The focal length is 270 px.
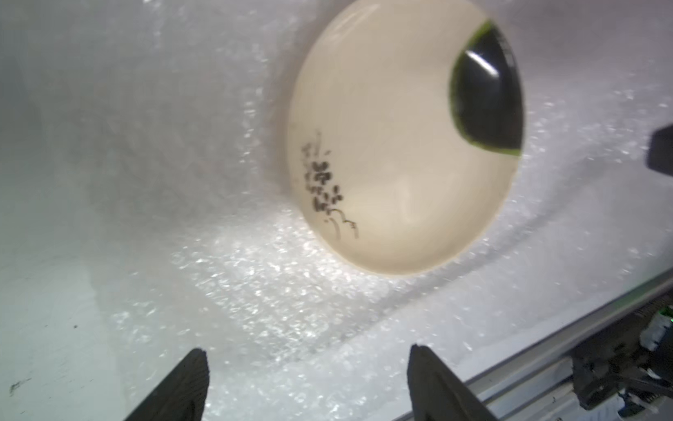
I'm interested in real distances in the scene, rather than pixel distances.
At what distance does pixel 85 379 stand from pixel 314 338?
134 mm

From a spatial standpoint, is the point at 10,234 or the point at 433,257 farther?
the point at 433,257

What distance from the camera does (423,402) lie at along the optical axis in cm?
8.9

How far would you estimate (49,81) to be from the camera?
0.375 ft

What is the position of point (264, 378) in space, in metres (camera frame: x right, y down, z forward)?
(-0.049, 0.105, 0.181)

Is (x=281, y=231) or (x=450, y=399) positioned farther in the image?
(x=281, y=231)

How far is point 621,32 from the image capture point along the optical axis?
8.70 inches

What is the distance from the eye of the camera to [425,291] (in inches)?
8.28

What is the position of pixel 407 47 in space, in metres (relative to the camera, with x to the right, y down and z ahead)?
(0.041, -0.091, 0.167)

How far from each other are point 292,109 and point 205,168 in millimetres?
57

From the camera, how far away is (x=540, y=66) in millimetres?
202

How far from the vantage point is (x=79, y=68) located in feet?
0.384

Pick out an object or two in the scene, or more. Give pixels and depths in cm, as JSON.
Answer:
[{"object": "cream plate", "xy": [398, 134], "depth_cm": 17.6}]

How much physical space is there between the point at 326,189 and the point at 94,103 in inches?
4.95

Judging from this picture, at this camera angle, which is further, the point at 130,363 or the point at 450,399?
the point at 130,363

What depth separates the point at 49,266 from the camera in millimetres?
128

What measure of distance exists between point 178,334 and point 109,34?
152mm

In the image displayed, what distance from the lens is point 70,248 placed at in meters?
0.130
